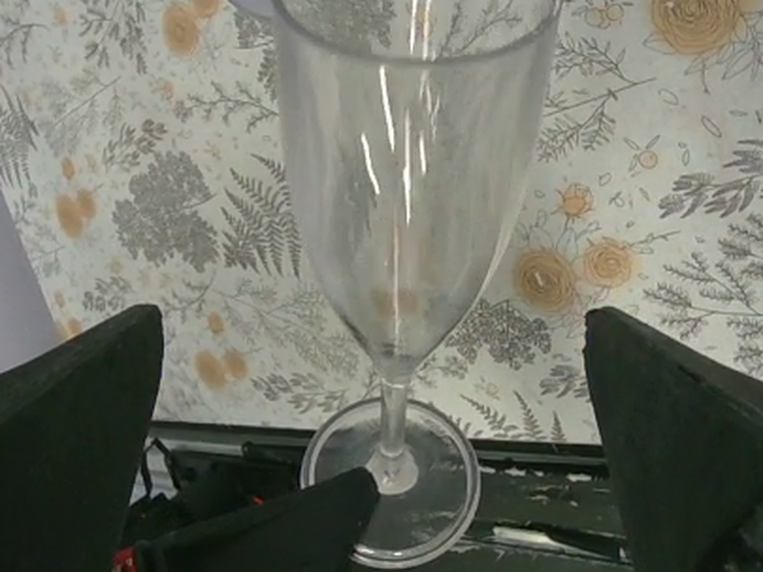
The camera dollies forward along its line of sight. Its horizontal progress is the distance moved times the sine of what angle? 43°.
